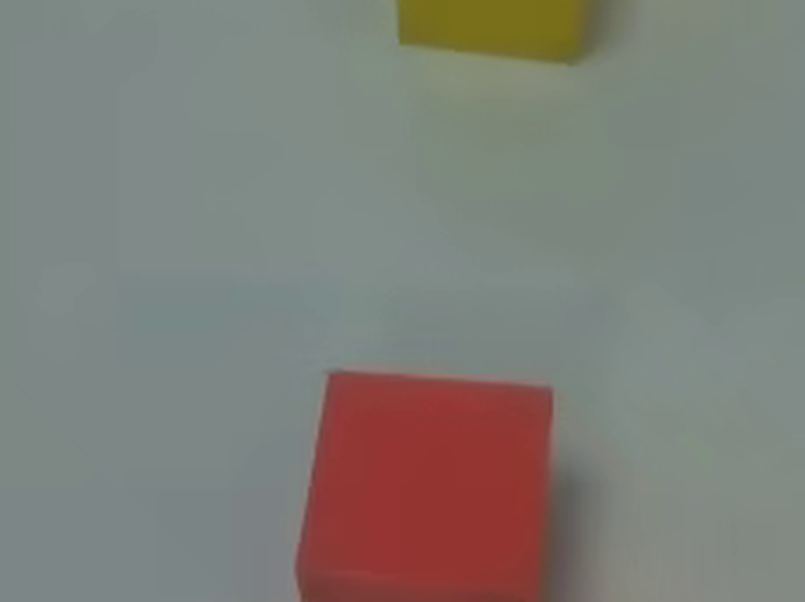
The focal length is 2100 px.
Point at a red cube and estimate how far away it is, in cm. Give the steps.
Location: (425, 519)
Endpoints: (305, 519), (545, 538)
Size in the image = √((545 − 305)² + (538 − 519)²) = 241 px
Real size ≈ 4.1 cm
Depth = focal length × real size / size in the image = 2100 × 4.1 / 241 = 35.7 cm
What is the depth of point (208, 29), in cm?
47.9
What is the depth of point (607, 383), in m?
0.413
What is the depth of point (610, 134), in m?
0.453
